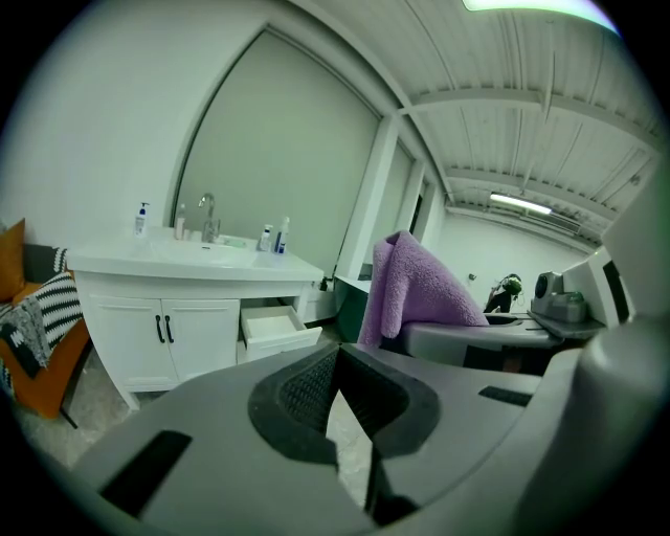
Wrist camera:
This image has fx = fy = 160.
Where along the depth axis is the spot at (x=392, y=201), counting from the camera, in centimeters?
Its depth is about 211.7 centimeters.

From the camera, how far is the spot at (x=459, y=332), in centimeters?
Approximately 8.9 centimeters.

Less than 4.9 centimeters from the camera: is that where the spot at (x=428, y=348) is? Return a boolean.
False

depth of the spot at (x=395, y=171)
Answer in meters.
Its depth is about 1.955 meters.

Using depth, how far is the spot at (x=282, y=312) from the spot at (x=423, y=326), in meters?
Straight line: 0.753 meters.

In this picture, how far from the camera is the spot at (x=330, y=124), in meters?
Depth: 1.139 meters.

